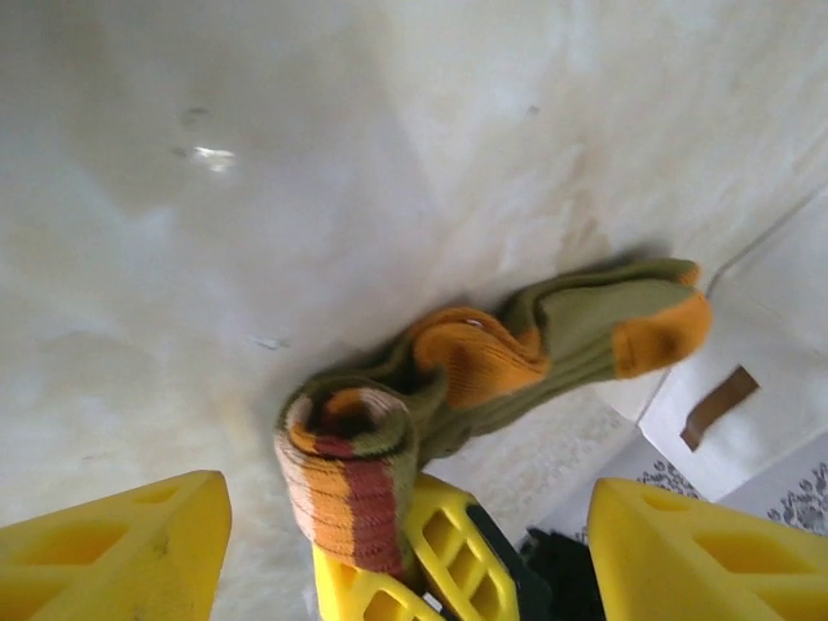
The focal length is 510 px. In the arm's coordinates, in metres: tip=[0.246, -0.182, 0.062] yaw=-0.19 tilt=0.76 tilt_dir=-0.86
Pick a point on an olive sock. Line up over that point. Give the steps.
Olive sock: at (568, 330)
Spot straight below the gripper: (280, 325)
Gap right in the picture ≈ 0.101 m
Gap up in the picture ≈ -0.062 m
Picture right, in the arm's axes = (cos(yaw), sin(yaw)) = (cos(-0.19), sin(-0.19)) = (0.982, -0.189)
Picture up, in the arm's axes = (-sin(yaw), cos(yaw)) = (0.189, 0.982)
Move = gap right × picture right + gap up × picture up = 0.101 × (0.982, -0.189) + (-0.062) × (0.189, 0.982) = (0.087, -0.080) m
New position = tip + move = (0.246, -0.182) + (0.087, -0.080) = (0.333, -0.262) m
Length of the move = √(0.087² + (-0.080)²) = 0.118 m
Lined up to begin with (within 0.02 m)? 0.118 ≥ 0.02, so no
